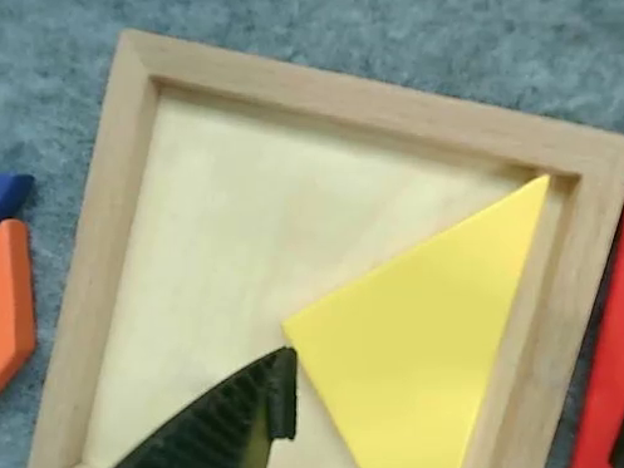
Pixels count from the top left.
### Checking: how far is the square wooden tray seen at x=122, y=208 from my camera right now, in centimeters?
About 14.4 centimeters from the camera.

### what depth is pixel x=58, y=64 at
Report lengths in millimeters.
Looks like 153 millimeters.

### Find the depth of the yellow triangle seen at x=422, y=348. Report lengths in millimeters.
Close to 124 millimeters.

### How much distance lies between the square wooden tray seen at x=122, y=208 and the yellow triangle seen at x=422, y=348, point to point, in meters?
I get 0.081 meters.

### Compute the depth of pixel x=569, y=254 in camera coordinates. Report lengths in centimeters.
The camera is 11.9 centimeters from pixel x=569, y=254.

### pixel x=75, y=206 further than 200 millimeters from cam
no

